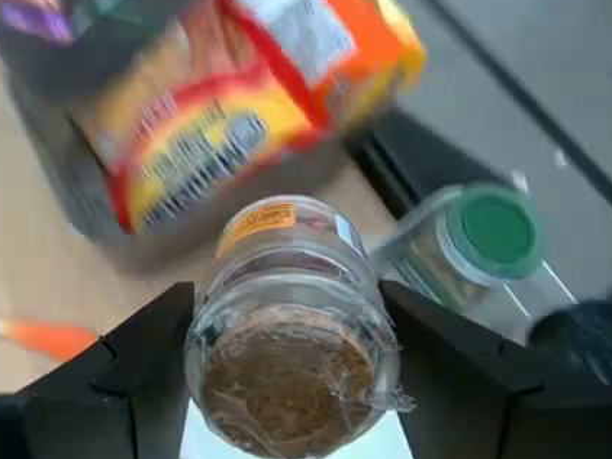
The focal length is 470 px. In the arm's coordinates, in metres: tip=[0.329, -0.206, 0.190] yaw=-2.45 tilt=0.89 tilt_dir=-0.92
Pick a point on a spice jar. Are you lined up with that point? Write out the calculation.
Spice jar: pixel (289, 336)
Where the gripper would land, going straight down: (282, 298)
Gap right in the picture ≈ -0.003 m
Gap up in the picture ≈ -0.017 m
Picture right, in the arm's axes = (cos(yaw), sin(yaw)) = (cos(-2.45), sin(-2.45)) = (-0.770, -0.638)
Picture up, in the arm's axes = (-sin(yaw), cos(yaw)) = (0.638, -0.770)
Move = gap right × picture right + gap up × picture up = -0.003 × (-0.770, -0.638) + (-0.017) × (0.638, -0.770) = (-0.009, 0.015) m
Goal = tip + move = (0.329, -0.206) + (-0.009, 0.015) = (0.320, -0.191) m
Length of the move = √((-0.009)² + 0.015²) = 0.017 m
Lined up (within 0.02 m)? 0.017 < 0.02, so yes
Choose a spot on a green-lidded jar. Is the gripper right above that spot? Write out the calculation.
Green-lidded jar: pixel (492, 235)
Where the gripper would land, going straight down: (282, 298)
Gap right in the picture ≈ 0.103 m
Gap up in the picture ≈ 0.058 m
Picture right, in the arm's axes = (cos(yaw), sin(yaw)) = (cos(-2.45), sin(-2.45)) = (-0.770, -0.638)
Picture up, in the arm's axes = (-sin(yaw), cos(yaw)) = (0.638, -0.770)
Move = gap right × picture right + gap up × picture up = 0.103 × (-0.770, -0.638) + 0.058 × (0.638, -0.770) = (-0.042, -0.110) m
Goal = tip + move = (0.329, -0.206) + (-0.042, -0.110) = (0.287, -0.316) m
Length of the move = √((-0.042)² + (-0.110)²) = 0.118 m
Lined up (within 0.02 m)? 0.118 ≥ 0.02, so no
